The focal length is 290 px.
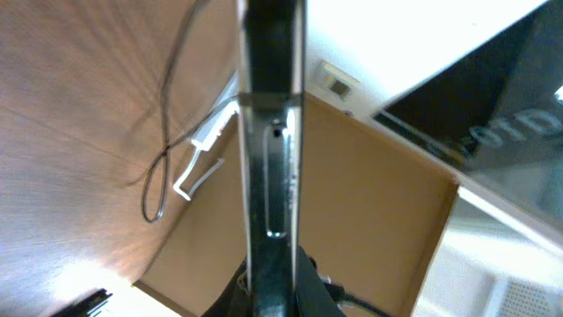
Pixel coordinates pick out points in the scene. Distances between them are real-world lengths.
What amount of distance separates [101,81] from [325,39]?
63.7cm

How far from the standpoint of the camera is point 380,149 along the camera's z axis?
3.391ft

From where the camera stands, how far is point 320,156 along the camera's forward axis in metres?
0.993

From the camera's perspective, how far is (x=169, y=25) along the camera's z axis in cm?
27.2

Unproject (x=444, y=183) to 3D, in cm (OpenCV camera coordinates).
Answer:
(60.5, 9.0, 105.4)

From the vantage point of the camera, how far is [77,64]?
0.195 m

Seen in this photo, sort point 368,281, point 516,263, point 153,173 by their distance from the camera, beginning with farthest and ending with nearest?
point 516,263 → point 368,281 → point 153,173

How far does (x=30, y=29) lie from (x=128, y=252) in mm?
493

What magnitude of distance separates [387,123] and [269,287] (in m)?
1.045

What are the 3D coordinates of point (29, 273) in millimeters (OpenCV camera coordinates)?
(-245, 111, 275)

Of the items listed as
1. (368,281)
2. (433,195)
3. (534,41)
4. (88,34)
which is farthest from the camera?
(433,195)

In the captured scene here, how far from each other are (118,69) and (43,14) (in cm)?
8.0

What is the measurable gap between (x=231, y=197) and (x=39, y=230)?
2.256 feet

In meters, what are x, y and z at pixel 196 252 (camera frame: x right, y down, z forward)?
(-0.268, 0.293, 0.897)

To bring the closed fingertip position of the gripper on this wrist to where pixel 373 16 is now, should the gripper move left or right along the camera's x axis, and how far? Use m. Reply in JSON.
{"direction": "right", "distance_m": 0.196}

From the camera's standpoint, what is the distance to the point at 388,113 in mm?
948

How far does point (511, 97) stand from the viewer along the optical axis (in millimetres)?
661

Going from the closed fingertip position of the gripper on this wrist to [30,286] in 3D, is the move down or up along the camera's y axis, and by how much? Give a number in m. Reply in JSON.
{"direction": "down", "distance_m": 0.097}

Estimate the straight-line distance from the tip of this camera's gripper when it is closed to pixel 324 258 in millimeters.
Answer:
903

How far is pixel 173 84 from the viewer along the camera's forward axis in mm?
343

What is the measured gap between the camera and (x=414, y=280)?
0.971m

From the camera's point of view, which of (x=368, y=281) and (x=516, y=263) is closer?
(x=368, y=281)

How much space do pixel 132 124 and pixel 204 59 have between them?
14.3cm

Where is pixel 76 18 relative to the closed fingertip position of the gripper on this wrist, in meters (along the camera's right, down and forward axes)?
(-0.126, -0.121, 0.080)

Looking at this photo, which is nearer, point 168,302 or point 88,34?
point 88,34

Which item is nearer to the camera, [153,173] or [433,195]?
[153,173]

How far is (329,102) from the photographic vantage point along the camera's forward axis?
1052 millimetres
